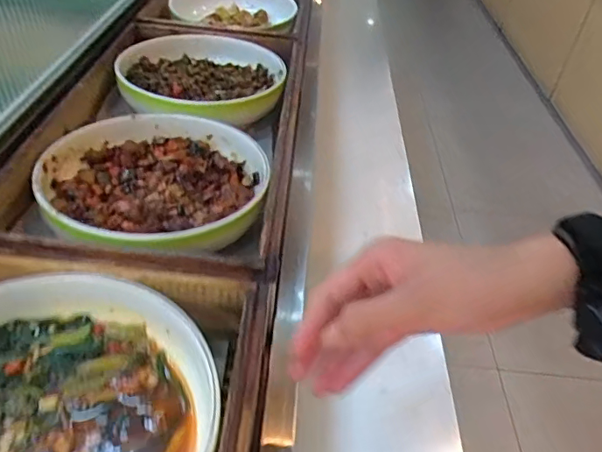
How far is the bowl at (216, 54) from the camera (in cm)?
76.5
